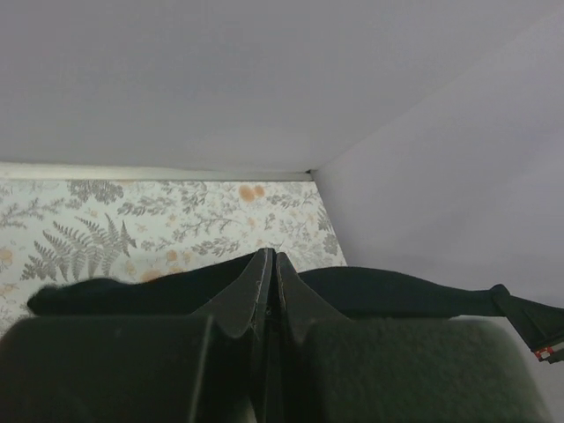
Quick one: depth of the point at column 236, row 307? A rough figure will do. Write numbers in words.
Eighty-two millimetres.

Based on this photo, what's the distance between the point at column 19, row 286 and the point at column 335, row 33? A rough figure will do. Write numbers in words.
Five hundred twenty millimetres.

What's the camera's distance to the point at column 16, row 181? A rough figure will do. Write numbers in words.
Four hundred seventy-two millimetres.

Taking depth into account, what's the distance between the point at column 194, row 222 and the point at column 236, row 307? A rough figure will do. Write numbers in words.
Five hundred sixty-eight millimetres.

